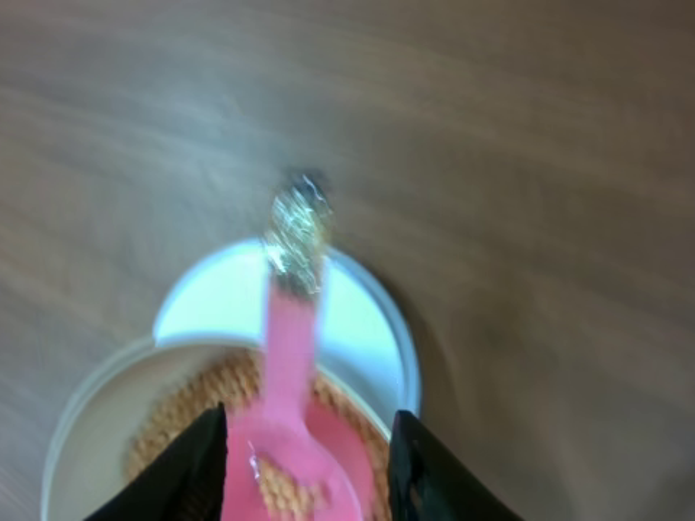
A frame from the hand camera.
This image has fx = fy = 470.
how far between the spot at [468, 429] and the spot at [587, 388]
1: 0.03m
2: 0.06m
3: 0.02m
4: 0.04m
2
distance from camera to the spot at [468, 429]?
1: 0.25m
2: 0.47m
1
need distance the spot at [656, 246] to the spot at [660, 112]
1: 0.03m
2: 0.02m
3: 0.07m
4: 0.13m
3
